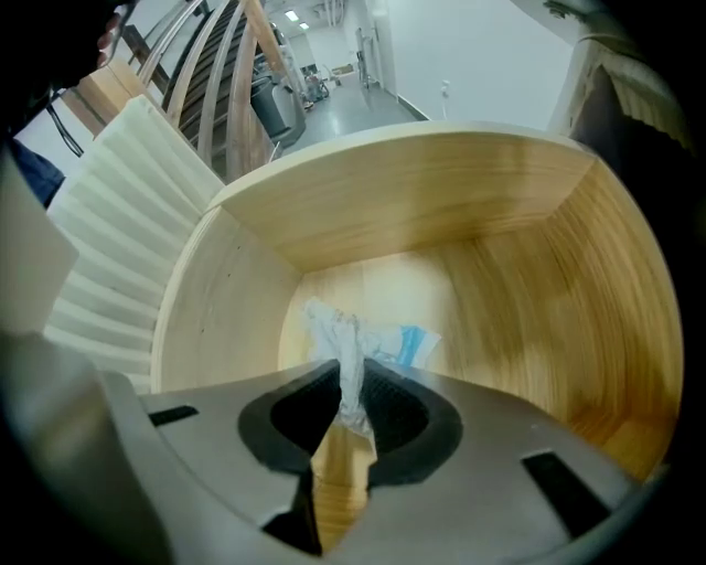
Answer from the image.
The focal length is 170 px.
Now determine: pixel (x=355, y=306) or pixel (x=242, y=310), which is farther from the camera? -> pixel (x=355, y=306)
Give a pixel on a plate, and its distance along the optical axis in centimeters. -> I'd need a view that shows the plate, and this one doesn't.
